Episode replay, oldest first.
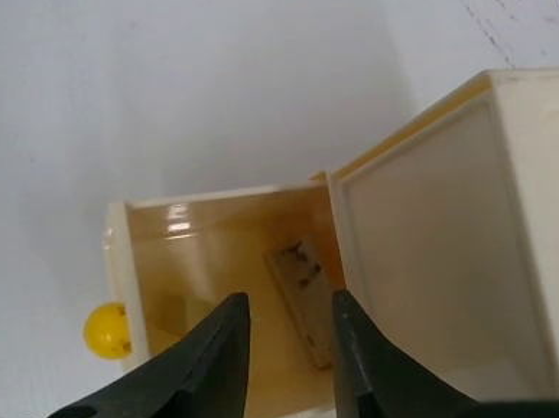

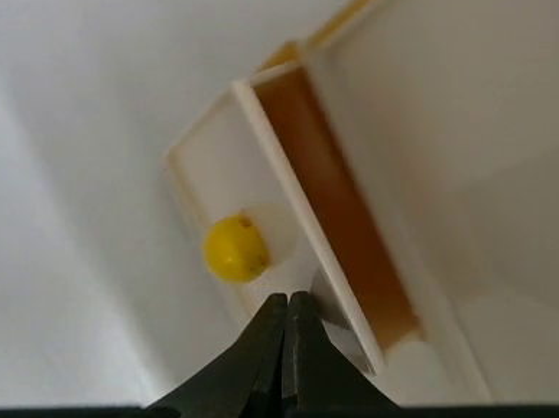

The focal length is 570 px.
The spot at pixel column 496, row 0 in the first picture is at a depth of 0.443m.
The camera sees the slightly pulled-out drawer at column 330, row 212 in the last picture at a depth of 0.135m.
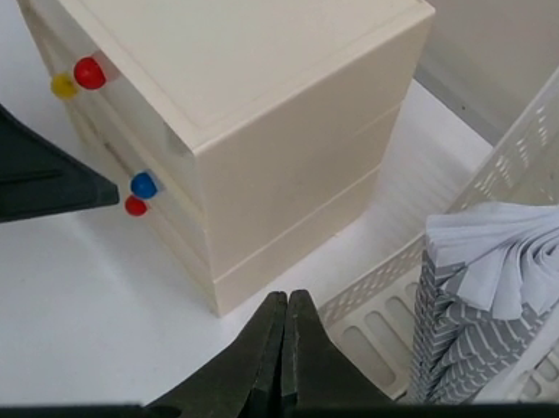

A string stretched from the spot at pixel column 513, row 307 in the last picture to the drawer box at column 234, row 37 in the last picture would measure 0.197m.
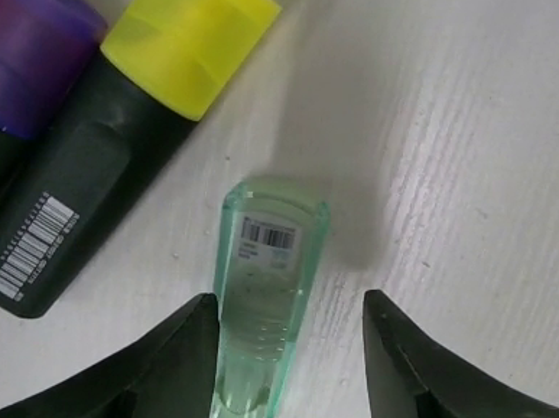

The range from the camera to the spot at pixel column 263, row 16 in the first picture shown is 0.370m.
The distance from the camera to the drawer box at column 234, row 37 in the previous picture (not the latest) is 0.311m.
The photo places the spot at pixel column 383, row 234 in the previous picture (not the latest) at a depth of 0.529m.
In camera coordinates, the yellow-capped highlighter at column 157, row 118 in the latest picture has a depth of 0.129m.
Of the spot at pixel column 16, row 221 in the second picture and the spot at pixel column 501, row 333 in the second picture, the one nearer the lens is the spot at pixel column 501, row 333 in the second picture.
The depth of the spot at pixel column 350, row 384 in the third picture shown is 0.085m.
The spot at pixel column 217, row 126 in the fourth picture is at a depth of 0.145m.
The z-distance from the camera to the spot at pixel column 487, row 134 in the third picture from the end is 0.093m.
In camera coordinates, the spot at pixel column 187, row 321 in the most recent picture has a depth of 0.120m.
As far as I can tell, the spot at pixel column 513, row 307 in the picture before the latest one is 0.238m from the camera.
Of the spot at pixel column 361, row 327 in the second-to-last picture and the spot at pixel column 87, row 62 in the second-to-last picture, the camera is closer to the spot at pixel column 87, row 62 in the second-to-last picture.
